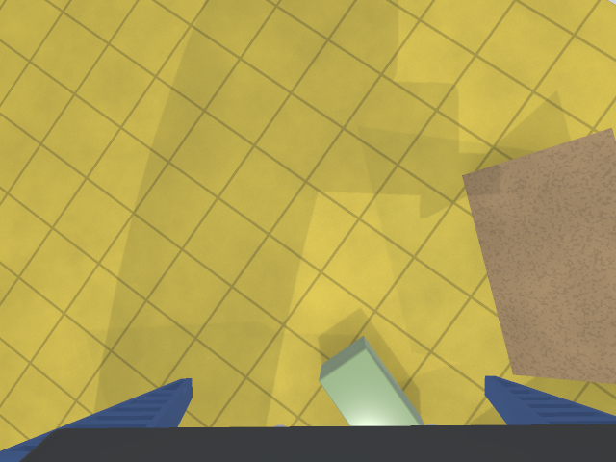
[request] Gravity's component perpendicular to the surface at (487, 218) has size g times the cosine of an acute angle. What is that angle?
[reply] roughly 45 degrees
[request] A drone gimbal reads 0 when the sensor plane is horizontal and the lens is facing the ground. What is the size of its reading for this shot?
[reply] roughly 6 degrees
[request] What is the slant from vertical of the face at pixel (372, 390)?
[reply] roughly 90 degrees
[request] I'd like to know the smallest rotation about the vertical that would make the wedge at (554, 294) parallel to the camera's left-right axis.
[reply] roughly 77 degrees
